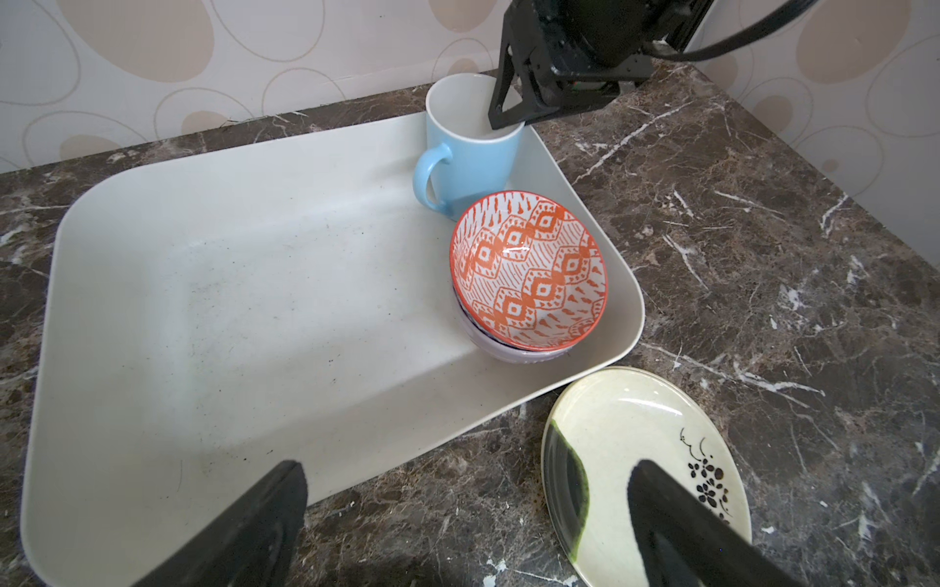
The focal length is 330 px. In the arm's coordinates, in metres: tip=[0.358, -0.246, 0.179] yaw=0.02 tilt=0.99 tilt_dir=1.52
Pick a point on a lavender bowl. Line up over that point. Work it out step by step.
Lavender bowl: pixel (503, 350)
Where the gripper would land: (440, 492)
Offset right in the image ≈ 0.038 m
Offset up in the image ≈ 0.077 m
Image right, in the arm's axes = (cos(yaw), sin(yaw)) = (cos(0.02), sin(0.02)) = (1.000, 0.020)
Image up, in the arm's axes = (-sin(yaw), cos(yaw)) = (-0.020, 1.000)
Move = offset right × image right + offset up × image up = 0.038 × (1.000, 0.020) + 0.077 × (-0.020, 1.000) = (0.036, 0.078) m
Target = tip + move = (0.358, -0.246) + (0.036, 0.078) = (0.394, -0.168) m
Distance to move = √(0.036² + 0.078²) = 0.086 m
Already lined up (within 0.02 m)? 0.086 ≥ 0.02, so no
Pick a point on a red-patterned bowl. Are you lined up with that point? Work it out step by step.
Red-patterned bowl: pixel (529, 269)
Where the gripper would land: (440, 492)
Offset right in the image ≈ 0.070 m
Offset up in the image ≈ 0.154 m
Image right, in the arm's axes = (cos(yaw), sin(yaw)) = (cos(0.02), sin(0.02)) = (1.000, 0.020)
Image up, in the arm's axes = (-sin(yaw), cos(yaw)) = (-0.020, 1.000)
Move = offset right × image right + offset up × image up = 0.070 × (1.000, 0.020) + 0.154 × (-0.020, 1.000) = (0.067, 0.155) m
Target = tip + move = (0.358, -0.246) + (0.067, 0.155) = (0.425, -0.091) m
Distance to move = √(0.067² + 0.155²) = 0.169 m
Lined up (within 0.02 m)? 0.169 ≥ 0.02, so no
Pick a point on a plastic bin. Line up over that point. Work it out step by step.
Plastic bin: pixel (203, 304)
Where the gripper would land: (440, 492)
Offset right in the image ≈ -0.204 m
Offset up in the image ≈ 0.132 m
Image right, in the arm's axes = (cos(yaw), sin(yaw)) = (cos(0.02), sin(0.02)) = (1.000, 0.020)
Image up, in the arm's axes = (-sin(yaw), cos(yaw)) = (-0.020, 1.000)
Move = offset right × image right + offset up × image up = -0.204 × (1.000, 0.020) + 0.132 × (-0.020, 1.000) = (-0.207, 0.128) m
Target = tip + move = (0.358, -0.246) + (-0.207, 0.128) = (0.151, -0.118) m
Distance to move = √((-0.207)² + 0.128²) = 0.243 m
Already lined up (within 0.02 m)? 0.243 ≥ 0.02, so no
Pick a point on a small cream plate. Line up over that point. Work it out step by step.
Small cream plate: pixel (621, 432)
Where the gripper would land: (440, 492)
Offset right in the image ≈ 0.141 m
Offset up in the image ≈ 0.037 m
Image right, in the arm's axes = (cos(yaw), sin(yaw)) = (cos(0.02), sin(0.02)) = (1.000, 0.020)
Image up, in the arm's axes = (-sin(yaw), cos(yaw)) = (-0.020, 1.000)
Move = offset right × image right + offset up × image up = 0.141 × (1.000, 0.020) + 0.037 × (-0.020, 1.000) = (0.140, 0.040) m
Target = tip + move = (0.358, -0.246) + (0.140, 0.040) = (0.498, -0.206) m
Distance to move = √(0.140² + 0.040²) = 0.146 m
Already lined up (within 0.02 m)? 0.146 ≥ 0.02, so no
